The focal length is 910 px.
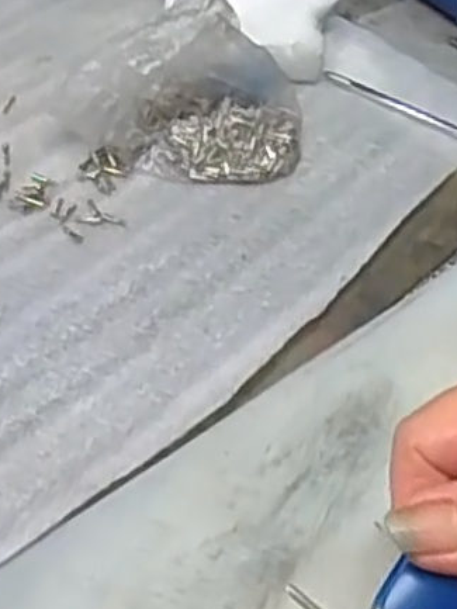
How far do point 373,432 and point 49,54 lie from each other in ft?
0.830

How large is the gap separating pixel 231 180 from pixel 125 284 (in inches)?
2.76

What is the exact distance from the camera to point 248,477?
308 mm

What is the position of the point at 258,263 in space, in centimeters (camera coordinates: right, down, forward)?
(1.2, -1.7, 37.0)

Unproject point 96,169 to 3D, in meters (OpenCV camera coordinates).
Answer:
(-0.058, -0.060, 0.401)

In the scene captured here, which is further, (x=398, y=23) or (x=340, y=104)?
(x=398, y=23)

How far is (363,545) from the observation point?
0.294 metres

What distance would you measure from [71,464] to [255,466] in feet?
0.199

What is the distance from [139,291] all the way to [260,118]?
0.102 meters

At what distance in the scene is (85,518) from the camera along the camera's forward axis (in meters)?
0.298

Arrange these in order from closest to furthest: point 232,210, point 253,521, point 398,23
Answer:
point 253,521 < point 232,210 < point 398,23

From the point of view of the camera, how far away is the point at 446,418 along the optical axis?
243mm

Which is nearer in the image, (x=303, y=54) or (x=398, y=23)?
(x=303, y=54)

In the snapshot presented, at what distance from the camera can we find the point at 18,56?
1.472 feet

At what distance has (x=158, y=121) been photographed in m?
0.416

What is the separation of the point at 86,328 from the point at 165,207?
0.223ft

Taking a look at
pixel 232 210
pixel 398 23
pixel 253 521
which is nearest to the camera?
pixel 253 521

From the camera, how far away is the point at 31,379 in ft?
1.109

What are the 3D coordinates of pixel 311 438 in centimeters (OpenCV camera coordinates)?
(2.9, 4.5, 31.8)

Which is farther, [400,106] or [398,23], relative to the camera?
[398,23]

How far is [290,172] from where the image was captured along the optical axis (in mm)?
399

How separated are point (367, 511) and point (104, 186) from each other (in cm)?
18.1

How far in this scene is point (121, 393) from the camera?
0.334m
